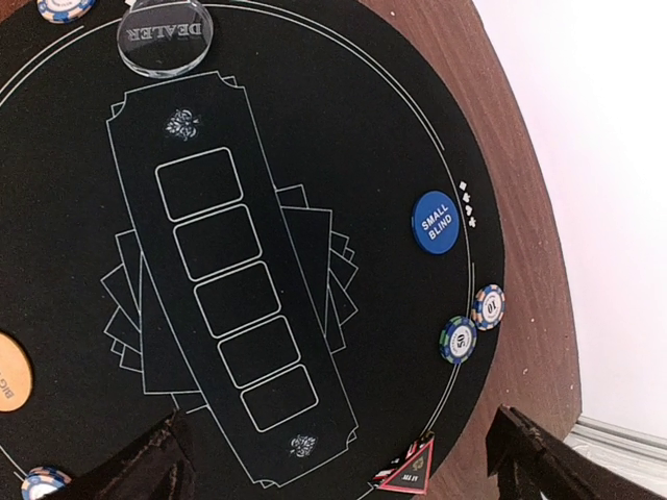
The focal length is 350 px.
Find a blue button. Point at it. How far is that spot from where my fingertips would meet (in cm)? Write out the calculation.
Where the fingertips would meet: pixel (344, 436), depth ≈ 9.2 cm
Blue button: pixel (434, 214), depth ≈ 26.6 cm
Ahead = object depth − fingertip depth = 26.6 − 9.2 = 17.4 cm
Right of the fingertips ≈ 7.2 cm
Down from the fingertips ≈ -8.0 cm
Distance = √(ahead² + right² + down²) = √(17.4² + 7.2² + (-8.0)²) = 20.5 cm
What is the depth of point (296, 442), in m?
0.215
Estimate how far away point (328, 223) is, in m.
0.227
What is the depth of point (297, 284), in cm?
21.7
